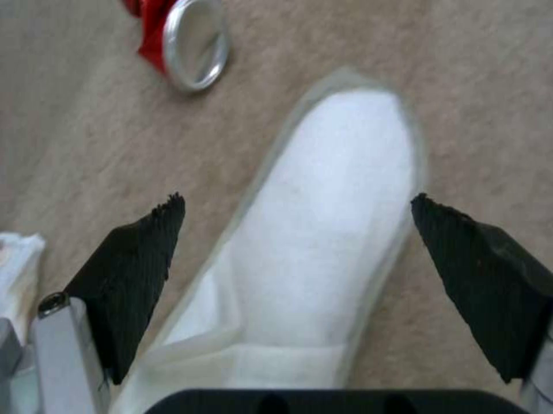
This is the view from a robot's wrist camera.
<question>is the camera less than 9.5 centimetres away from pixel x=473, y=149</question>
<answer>Nope.</answer>
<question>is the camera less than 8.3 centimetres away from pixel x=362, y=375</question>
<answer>Nope.</answer>
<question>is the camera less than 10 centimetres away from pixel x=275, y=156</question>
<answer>Nope.</answer>
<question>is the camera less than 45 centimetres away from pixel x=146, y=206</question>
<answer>Yep.</answer>
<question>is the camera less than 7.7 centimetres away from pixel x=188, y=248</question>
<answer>Nope.</answer>
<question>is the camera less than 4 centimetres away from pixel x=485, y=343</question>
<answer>Nope.</answer>
